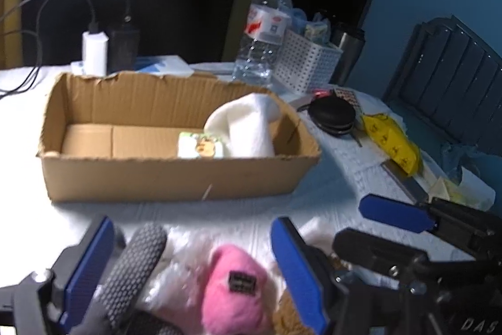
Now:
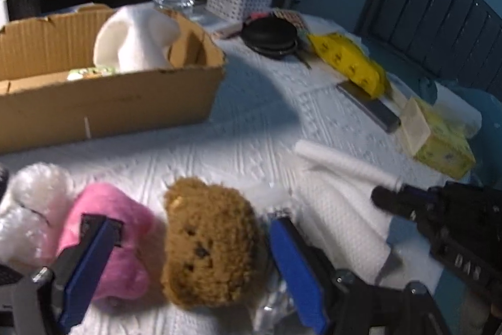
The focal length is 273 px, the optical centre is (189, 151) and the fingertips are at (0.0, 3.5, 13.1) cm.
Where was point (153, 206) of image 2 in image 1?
[260, 263]
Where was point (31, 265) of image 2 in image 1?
[176, 311]
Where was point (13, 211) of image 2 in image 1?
[170, 267]
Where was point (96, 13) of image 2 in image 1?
[206, 81]
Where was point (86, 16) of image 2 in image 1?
[196, 82]
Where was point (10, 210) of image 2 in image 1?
[168, 267]
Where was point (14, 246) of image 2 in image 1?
[170, 297]
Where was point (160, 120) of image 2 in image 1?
[261, 191]
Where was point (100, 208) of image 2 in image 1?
[241, 267]
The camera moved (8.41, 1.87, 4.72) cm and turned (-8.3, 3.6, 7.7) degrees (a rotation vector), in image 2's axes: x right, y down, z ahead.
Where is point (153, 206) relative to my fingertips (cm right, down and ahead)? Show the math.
Same point in image 1: (260, 263)
Lens distortion: too large to triangulate
Depth ~ 18.9 cm
Right of the camera = (x - centre x) * depth / focal length = (153 - 189) * 18.9 / 273 = -2.5 cm
Down from the camera = (y - centre y) * depth / focal length = (206 - 151) * 18.9 / 273 = 3.8 cm
From the fingertips = (right, down, depth) - fingertips = (-2.5, 3.8, 18.9) - (0.0, 3.5, 13.1) = (-2.5, 0.3, 5.8) cm
Between the fingers? no
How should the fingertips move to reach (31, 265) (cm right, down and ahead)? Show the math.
Same point in image 1: (176, 311)
Lens distortion: too large to triangulate
Depth ~ 12.7 cm
Right of the camera ~ -9.0 cm
Down from the camera ~ 6.5 cm
From the fingertips = (right, down, depth) - fingertips = (-9.0, 6.5, 12.7) - (0.0, 3.5, 13.1) = (-9.0, 3.0, -0.4) cm
Between the fingers? no
